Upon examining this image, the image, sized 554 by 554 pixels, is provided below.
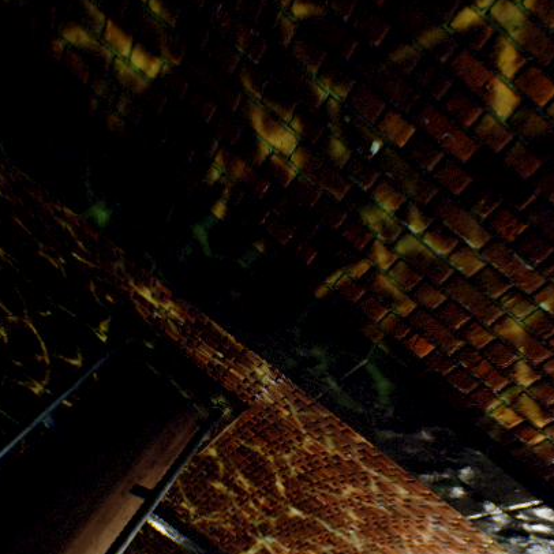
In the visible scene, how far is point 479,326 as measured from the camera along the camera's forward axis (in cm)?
209

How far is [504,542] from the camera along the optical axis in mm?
2516

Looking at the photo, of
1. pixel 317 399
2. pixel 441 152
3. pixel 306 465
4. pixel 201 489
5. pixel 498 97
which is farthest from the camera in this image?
pixel 201 489

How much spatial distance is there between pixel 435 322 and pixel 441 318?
35mm

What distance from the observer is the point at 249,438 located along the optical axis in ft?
14.1

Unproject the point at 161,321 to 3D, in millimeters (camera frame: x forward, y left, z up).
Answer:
(3590, 930, -386)

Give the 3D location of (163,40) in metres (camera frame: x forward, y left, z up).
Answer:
(2.13, 0.50, 1.03)

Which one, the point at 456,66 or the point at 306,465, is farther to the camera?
the point at 306,465

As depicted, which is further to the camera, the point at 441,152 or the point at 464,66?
the point at 441,152

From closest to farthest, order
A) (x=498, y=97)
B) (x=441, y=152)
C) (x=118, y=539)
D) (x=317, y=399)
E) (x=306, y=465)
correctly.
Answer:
(x=498, y=97)
(x=441, y=152)
(x=317, y=399)
(x=118, y=539)
(x=306, y=465)

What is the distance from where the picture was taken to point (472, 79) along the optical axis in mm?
1732

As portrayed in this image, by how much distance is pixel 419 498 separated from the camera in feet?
10.3

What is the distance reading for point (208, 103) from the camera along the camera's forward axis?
216cm

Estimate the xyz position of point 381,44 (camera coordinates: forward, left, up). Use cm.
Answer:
(181, -41, 88)

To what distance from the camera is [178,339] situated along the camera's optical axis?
12.0ft

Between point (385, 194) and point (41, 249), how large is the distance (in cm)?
318

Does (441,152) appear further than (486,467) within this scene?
No

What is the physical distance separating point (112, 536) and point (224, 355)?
1.68m

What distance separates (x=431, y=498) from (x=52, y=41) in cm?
362

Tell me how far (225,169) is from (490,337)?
60.9 inches

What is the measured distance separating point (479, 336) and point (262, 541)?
15.5 ft

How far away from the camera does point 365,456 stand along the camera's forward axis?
3.17 metres

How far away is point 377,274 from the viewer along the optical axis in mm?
2177
